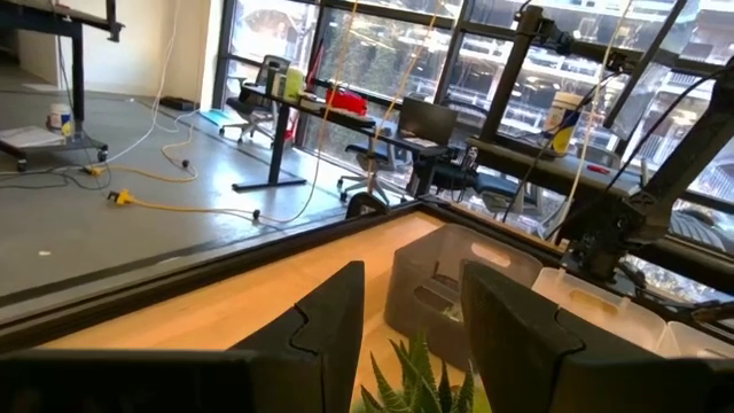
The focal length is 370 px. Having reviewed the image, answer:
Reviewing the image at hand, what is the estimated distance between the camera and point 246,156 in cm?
397.0

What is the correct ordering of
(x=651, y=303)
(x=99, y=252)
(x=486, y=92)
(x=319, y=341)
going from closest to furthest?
(x=319, y=341) → (x=651, y=303) → (x=99, y=252) → (x=486, y=92)

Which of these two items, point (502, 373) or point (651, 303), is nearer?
point (502, 373)

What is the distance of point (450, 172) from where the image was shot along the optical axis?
8.799 ft

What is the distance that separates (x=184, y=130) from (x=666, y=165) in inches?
181.13

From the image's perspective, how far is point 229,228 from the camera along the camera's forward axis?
248.3 cm

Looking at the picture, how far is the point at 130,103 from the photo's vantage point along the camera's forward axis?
4665mm

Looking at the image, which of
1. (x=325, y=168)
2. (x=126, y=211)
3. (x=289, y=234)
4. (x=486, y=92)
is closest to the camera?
(x=289, y=234)

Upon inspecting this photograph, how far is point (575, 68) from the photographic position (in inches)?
124.14

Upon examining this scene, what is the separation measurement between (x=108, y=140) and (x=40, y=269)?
2089 millimetres

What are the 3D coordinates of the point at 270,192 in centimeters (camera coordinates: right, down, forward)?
(-87.5, -15.8, 324.1)

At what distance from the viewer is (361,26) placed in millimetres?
3913

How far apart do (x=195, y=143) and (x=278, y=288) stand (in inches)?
155.63

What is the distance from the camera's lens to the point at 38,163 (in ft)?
8.660

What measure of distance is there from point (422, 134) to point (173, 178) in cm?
202.5

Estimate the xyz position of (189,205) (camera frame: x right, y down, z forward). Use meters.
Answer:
(-1.289, -0.031, 2.638)

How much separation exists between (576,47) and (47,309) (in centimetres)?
146.9

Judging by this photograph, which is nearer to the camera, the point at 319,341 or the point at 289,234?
the point at 319,341

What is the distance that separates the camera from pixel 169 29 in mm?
4601

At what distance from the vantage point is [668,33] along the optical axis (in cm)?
102.1

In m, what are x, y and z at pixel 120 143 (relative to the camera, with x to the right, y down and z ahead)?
(-2.302, -0.612, 3.395)

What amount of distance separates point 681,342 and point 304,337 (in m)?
0.701

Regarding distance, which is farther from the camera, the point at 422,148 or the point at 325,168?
the point at 325,168
